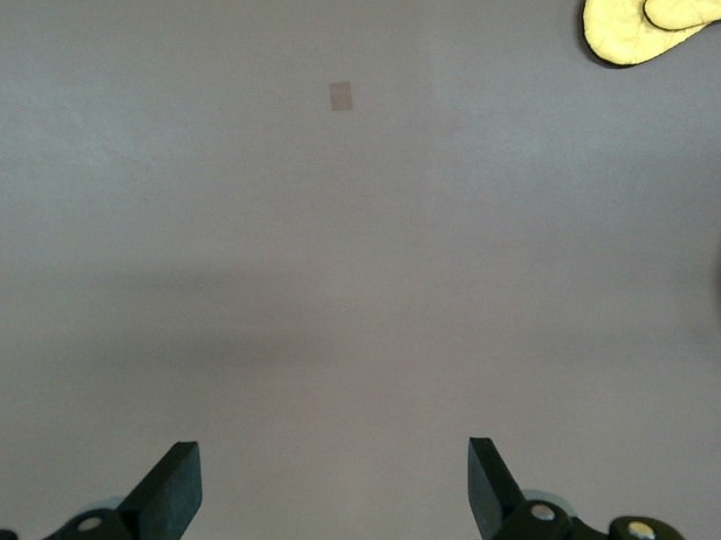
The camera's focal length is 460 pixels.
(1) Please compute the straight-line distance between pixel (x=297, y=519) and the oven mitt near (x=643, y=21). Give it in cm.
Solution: Estimated: 70.9cm.
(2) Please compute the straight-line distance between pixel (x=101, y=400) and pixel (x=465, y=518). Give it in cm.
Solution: Estimated: 49.2cm.
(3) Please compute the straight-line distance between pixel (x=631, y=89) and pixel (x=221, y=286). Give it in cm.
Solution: Estimated: 51.4cm.
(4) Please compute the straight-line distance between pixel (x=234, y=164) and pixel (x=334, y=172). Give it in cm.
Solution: Estimated: 11.2cm.
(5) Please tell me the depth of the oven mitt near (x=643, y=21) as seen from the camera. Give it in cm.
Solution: Approximately 46.8cm.
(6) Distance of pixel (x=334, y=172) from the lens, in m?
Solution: Somewhere near 0.514m.
